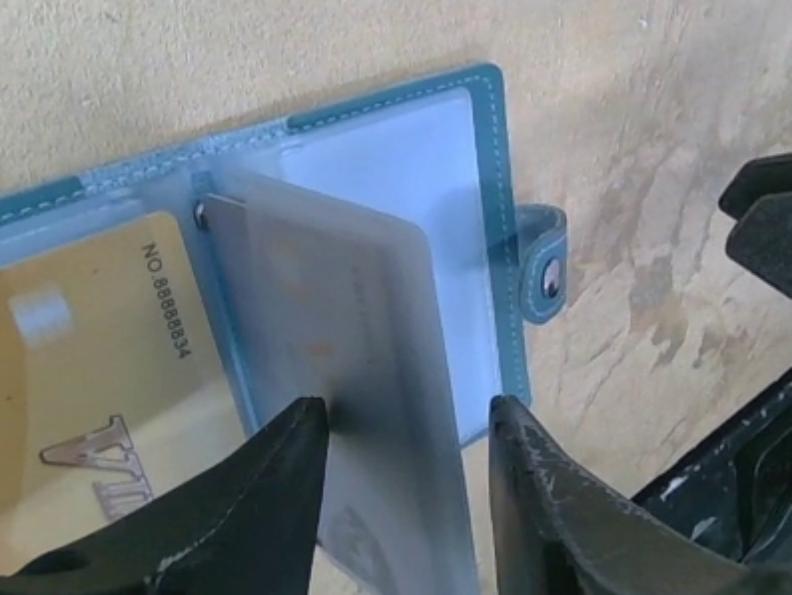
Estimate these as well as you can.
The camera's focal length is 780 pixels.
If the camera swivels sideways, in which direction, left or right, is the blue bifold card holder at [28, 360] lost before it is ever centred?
Right.

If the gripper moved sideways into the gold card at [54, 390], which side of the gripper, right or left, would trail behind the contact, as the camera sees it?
Right.

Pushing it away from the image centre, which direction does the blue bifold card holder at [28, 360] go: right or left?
Left.

